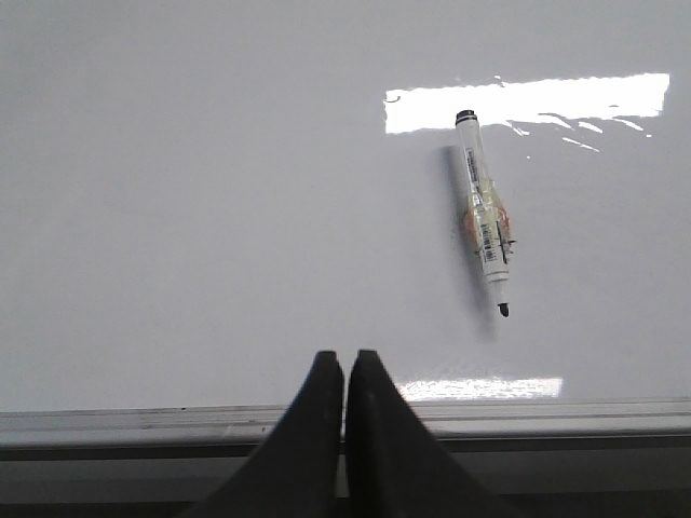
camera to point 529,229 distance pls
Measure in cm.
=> It's roughly 35.5 centimeters from the lens.
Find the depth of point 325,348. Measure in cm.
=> Point 325,348 sits about 32.8 centimeters away.
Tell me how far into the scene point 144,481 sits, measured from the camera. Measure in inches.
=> I'd say 12.0 inches.
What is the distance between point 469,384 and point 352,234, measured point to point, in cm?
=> Looks like 11.8 centimeters.
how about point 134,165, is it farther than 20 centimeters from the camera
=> yes
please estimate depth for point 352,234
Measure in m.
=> I'd estimate 0.352 meters.
